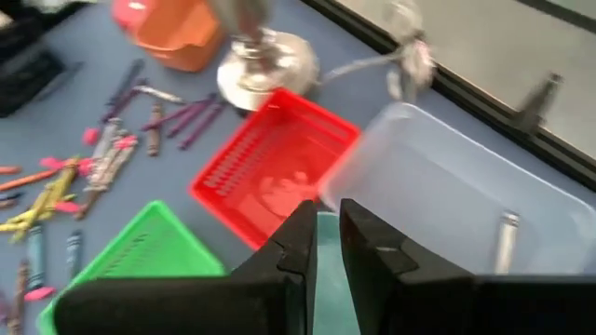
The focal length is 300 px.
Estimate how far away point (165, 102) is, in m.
0.437
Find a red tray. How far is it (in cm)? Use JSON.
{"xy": [264, 173], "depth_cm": 35.7}
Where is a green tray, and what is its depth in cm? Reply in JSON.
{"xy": [155, 249], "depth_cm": 33.9}
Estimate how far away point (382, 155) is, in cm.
33.5
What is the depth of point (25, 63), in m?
0.469
